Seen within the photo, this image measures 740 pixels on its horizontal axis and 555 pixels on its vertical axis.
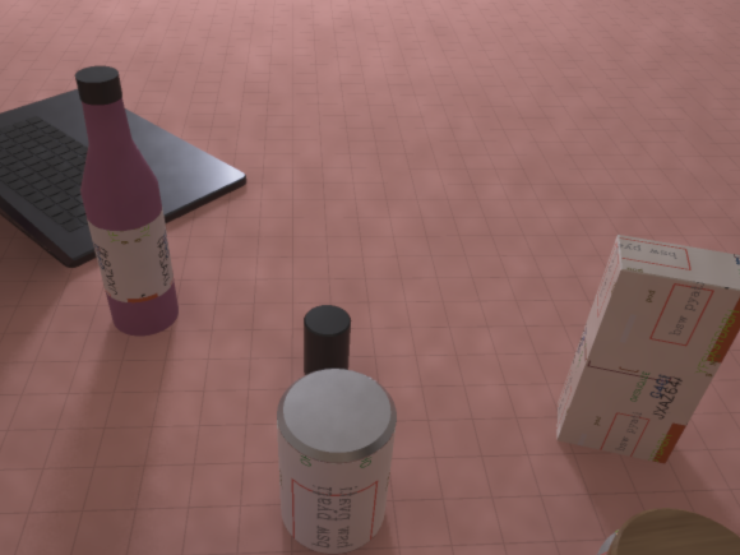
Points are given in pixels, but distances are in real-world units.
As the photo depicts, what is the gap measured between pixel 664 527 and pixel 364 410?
174 mm

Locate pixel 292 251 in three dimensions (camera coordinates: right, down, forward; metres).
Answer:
(-0.082, -0.027, 0.722)

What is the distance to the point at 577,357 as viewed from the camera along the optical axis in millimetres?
529

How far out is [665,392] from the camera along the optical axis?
1.613 feet

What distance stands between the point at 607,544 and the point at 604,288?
0.189 metres

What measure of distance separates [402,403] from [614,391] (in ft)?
0.545

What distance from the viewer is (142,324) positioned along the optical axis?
0.603m

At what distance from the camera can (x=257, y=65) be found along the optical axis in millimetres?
1100

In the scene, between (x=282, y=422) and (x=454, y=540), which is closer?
(x=282, y=422)

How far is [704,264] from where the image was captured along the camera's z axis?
1.468 feet

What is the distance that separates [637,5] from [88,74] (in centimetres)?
128.6

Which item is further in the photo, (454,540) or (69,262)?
(69,262)

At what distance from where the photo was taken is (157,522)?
47.0 cm

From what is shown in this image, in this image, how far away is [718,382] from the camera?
61.0 centimetres

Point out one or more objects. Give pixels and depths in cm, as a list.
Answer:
- cylinder (325,338): 53.8 cm
- box (652,346): 47.0 cm
- can (334,458): 39.2 cm

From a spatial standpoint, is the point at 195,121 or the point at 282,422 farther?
the point at 195,121

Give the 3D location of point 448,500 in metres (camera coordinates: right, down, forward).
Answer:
(0.057, 0.163, 0.498)

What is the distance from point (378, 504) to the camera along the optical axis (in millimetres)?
444
